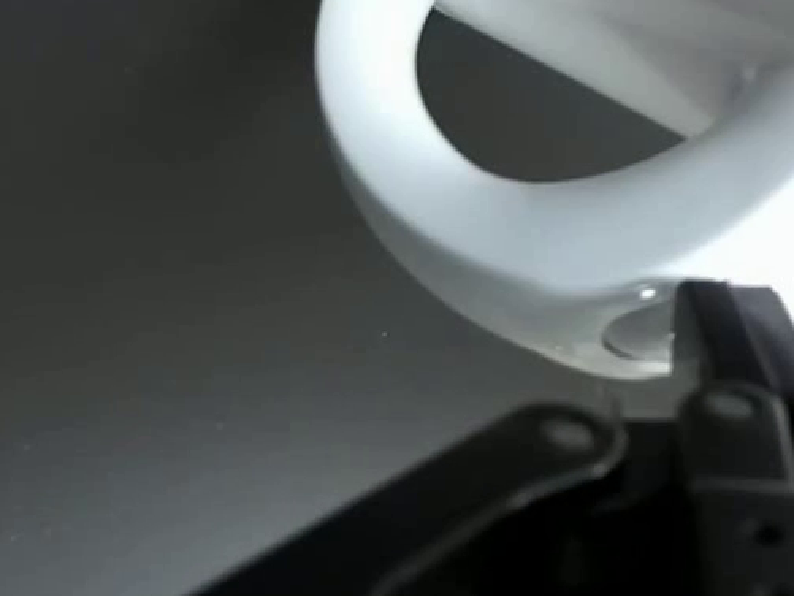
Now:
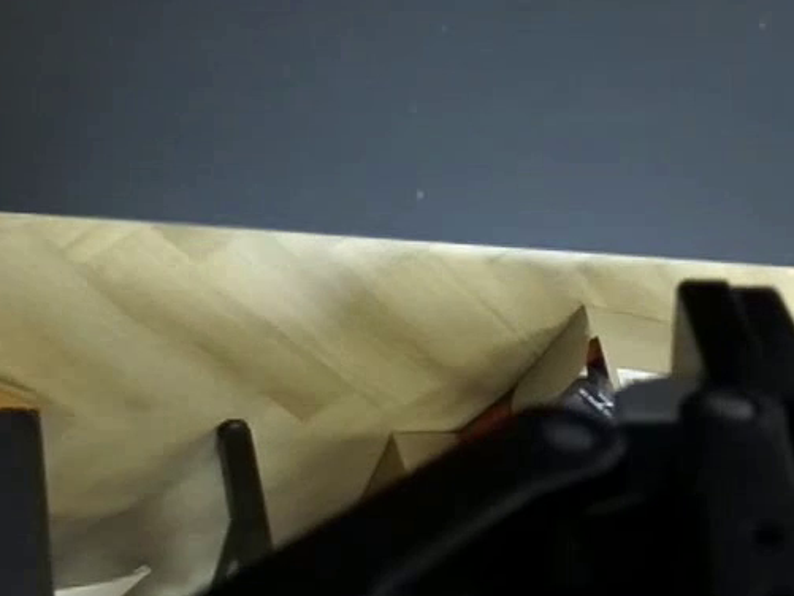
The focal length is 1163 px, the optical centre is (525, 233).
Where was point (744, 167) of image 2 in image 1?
[400, 459]
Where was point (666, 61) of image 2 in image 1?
[288, 386]
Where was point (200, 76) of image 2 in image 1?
out of view
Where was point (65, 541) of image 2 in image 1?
out of view
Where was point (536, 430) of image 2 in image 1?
on the gripper
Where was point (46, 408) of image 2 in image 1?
out of view
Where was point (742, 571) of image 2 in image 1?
on the gripper
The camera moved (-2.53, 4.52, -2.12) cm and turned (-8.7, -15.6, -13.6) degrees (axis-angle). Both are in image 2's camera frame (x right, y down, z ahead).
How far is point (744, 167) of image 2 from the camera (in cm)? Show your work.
In image 1: (400, 459)
Lens distortion: small
With the camera's turn undone = (400, 459) rotated by (8.7, 15.6, 13.6) degrees = (687, 283)
Shift in y = 283 - 167 = 116 px
Pixels from centre = 283 - 233 = 50 px
Depth = (focal length * move down - pixels from centre * move ahead) / shift = (1163 * 4.52 - 50 * (-2.12)) / 116 = (5256.76 - (-106)) / 116 = 5362.76 / 116 = 46.2 cm
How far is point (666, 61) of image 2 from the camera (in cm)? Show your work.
In image 1: (288, 386)
Lens distortion: small
With the camera's turn undone = (288, 386) rotated by (8.7, 15.6, 13.6) degrees = (598, 187)
Shift in y = 187 - 61 = 126 px
Pixels from centre = 187 - 233 = -46 px
Depth = (focal length * move down - pixels from centre * move ahead) / shift = (1163 * 4.52 - (-46) * (-2.12)) / 126 = (5256.76 - 97.52) / 126 = 5159.24 / 126 = 40.9 cm
